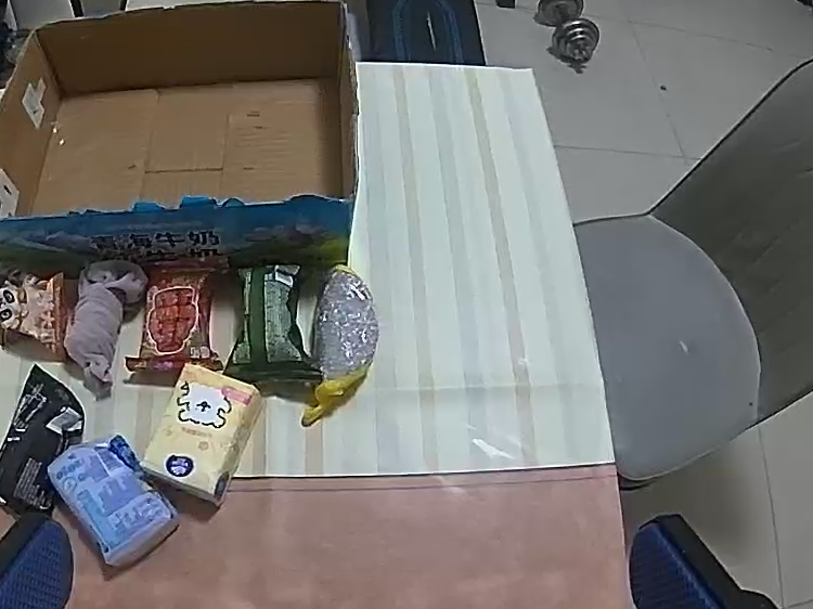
Q: is the yellow tissue pack located at (195, 445) down or up from the cardboard box located at (202, 128) in the photo? one word answer
A: down
Q: Picture the camera frozen in place: which way must the cardboard box located at (202, 128) move to reach the horizontal centre of the image?
A: right
Q: Based on the image, is the yellow tissue pack located at (195, 445) more than 3 centimetres across?
A: yes
